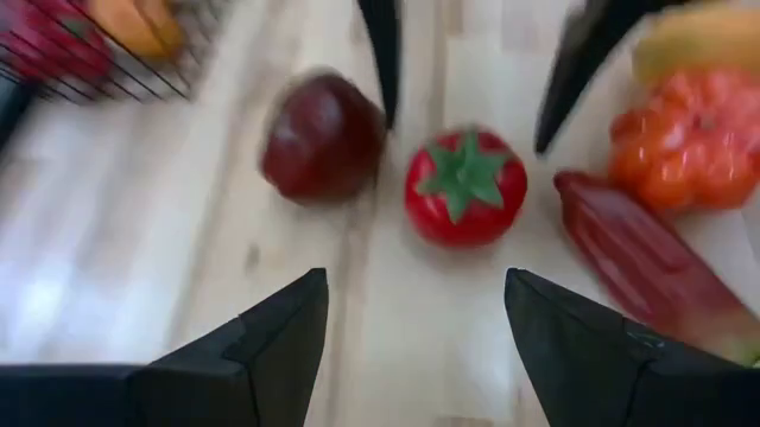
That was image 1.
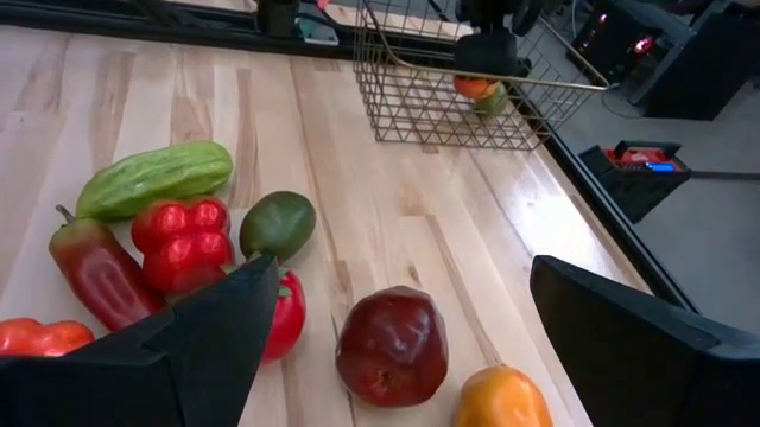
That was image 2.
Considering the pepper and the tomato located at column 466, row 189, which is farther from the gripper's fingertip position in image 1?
the pepper
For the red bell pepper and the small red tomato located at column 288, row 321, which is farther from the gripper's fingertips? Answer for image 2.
the red bell pepper
